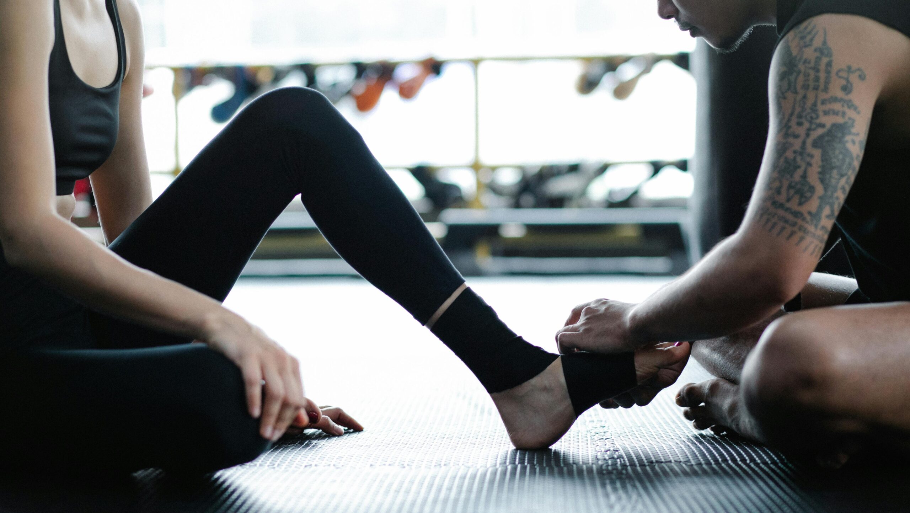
Operator: is pixel <263, 409> nearer to camera compared to the blurred hanging punching bag
True or false?
Robot: true
Operator: Tell me the distance between the black ankle wrap near <597, 378> and pixel <887, 337>. Give it in mm. Reply in plain English.
Robot: Around 319 millimetres.
Operator: Find the distance between the black ankle wrap and the camera. Give it in mm. Reply in plain English.
Robot: Approximately 1293 millimetres.
